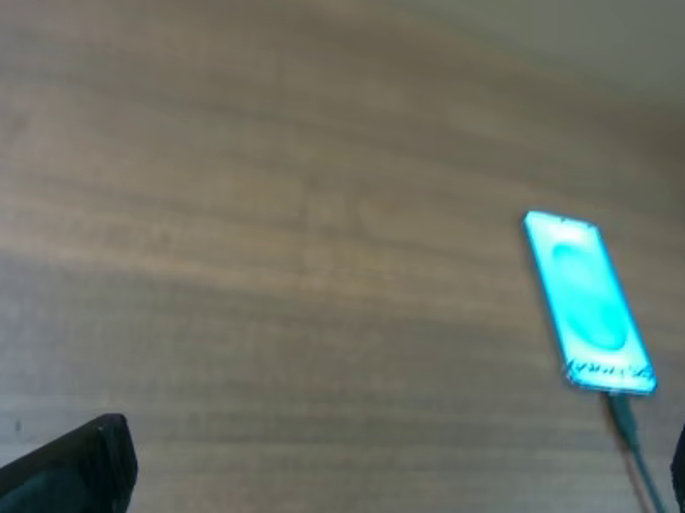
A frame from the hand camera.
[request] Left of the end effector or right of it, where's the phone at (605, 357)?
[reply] right
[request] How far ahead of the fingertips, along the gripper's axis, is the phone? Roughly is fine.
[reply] 219 millimeters
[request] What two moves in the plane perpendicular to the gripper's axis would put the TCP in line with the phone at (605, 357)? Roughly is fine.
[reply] 126 millimeters right and 149 millimeters down
